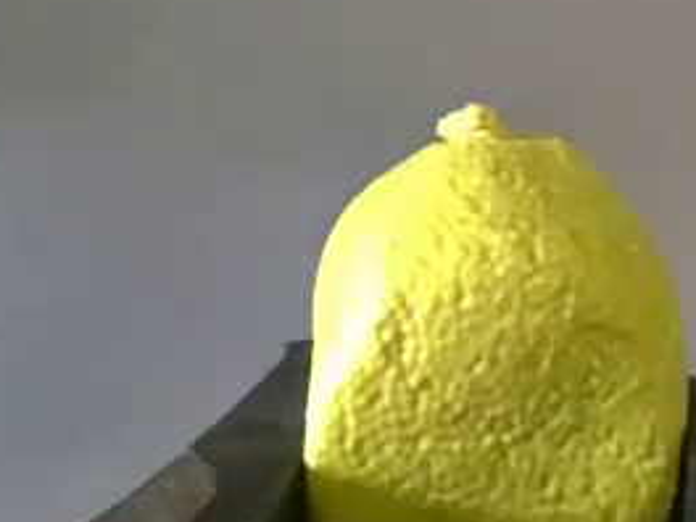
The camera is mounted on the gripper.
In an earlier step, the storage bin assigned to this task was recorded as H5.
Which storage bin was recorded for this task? Bin H5
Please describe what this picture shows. The picture shows a close view of a yellow lemon with a bumpy surface, with dark gripper parts beside it and a plain grey background behind it.
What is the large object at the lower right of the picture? A lemon
What's the depth to the small yellow-green round fruit at pixel <496, 407>? No need to be exact. roughly 7 cm
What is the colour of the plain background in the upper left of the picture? The background in the upper left is grey.
